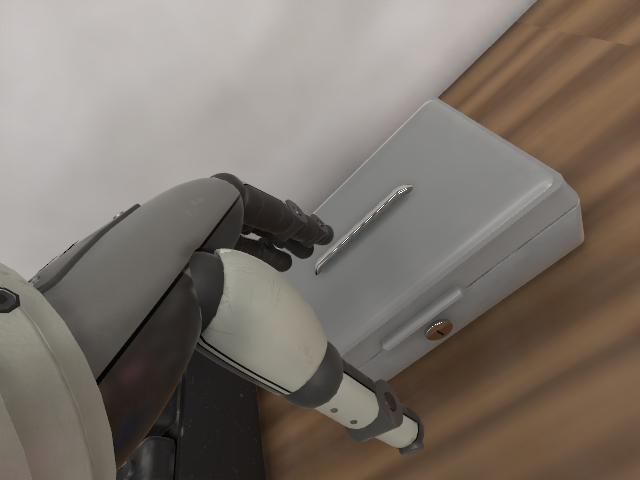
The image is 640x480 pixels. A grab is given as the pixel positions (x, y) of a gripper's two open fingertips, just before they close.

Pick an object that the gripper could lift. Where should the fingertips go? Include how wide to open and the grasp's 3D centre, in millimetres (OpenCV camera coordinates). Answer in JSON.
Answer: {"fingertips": [[354, 221], [366, 242]], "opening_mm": 30, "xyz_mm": [34, -7, 297]}

